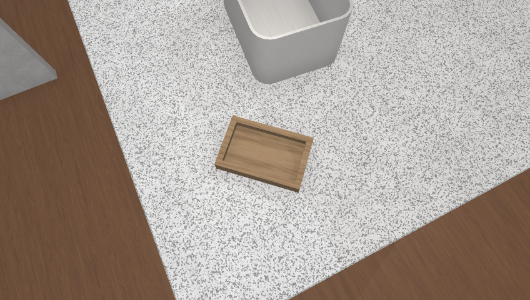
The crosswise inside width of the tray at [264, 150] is 0.056 m.
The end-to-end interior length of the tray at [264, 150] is 0.096 m.
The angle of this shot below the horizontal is 70 deg.
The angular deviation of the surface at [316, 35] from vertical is 0 deg.
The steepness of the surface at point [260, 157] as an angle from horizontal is 0 deg.
